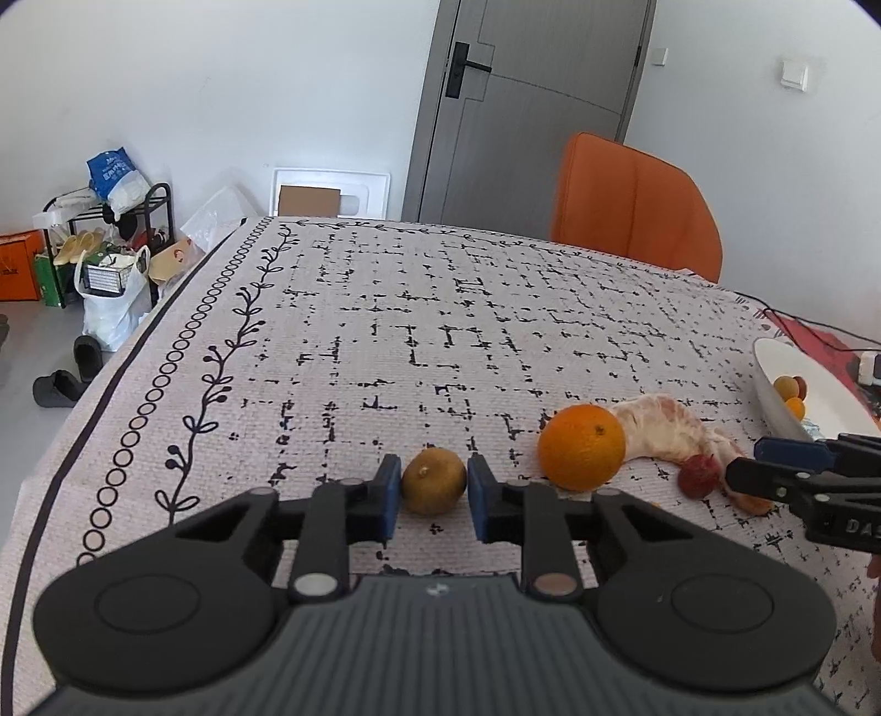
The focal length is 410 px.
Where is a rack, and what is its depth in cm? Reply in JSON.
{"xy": [166, 218], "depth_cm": 137.3}
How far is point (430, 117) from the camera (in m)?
1.354
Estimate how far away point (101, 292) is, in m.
1.094
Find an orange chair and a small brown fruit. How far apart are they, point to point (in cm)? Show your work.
Orange chair: pixel (634, 204), depth ≈ 74.1 cm
Small brown fruit: pixel (434, 481), depth ≈ 13.9 cm
Gap in the image plane ≈ 56.5 cm
Depth gap = 74.1 - 13.9 = 60.2 cm
Distance = √(gap in the image plane² + depth gap²) = √(56.5² + 60.2²) = 82.6 cm
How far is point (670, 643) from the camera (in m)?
0.041
